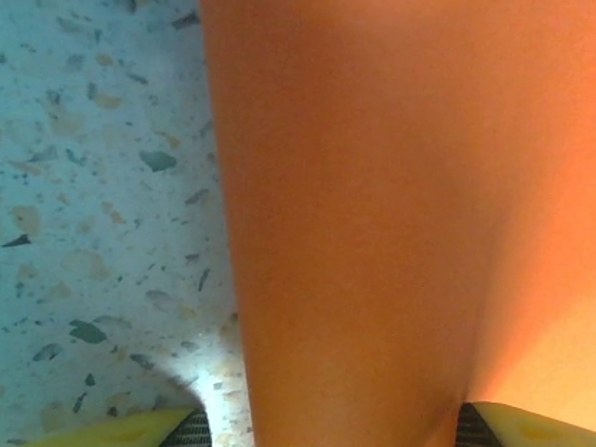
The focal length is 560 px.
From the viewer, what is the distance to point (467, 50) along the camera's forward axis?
7.8 centimetres

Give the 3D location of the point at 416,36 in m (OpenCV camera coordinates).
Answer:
(0.016, -0.025, 0.075)

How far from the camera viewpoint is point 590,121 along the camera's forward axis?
9.2cm

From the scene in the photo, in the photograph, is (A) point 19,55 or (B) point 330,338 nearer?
(A) point 19,55

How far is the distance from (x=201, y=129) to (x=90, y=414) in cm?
4.6

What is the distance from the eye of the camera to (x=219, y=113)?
0.235 feet

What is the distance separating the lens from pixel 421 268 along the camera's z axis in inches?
3.51

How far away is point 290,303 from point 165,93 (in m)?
0.035

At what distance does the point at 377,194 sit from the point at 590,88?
41 mm

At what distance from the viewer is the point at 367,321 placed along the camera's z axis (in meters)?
0.089

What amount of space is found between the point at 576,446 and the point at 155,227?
6.2 cm

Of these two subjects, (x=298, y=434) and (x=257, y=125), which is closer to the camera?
(x=257, y=125)

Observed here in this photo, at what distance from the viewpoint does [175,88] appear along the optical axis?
0.229ft

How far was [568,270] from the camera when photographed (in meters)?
0.104

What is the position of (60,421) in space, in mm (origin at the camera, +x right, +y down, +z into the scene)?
(-35, 29, 83)

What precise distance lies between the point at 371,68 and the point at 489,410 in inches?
2.07

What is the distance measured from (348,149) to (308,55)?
0.046 feet

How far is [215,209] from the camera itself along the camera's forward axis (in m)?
0.078

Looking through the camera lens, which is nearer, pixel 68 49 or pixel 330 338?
pixel 68 49

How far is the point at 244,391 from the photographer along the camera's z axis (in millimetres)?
92

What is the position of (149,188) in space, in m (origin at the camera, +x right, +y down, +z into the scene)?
(-0.019, -0.005, 0.074)
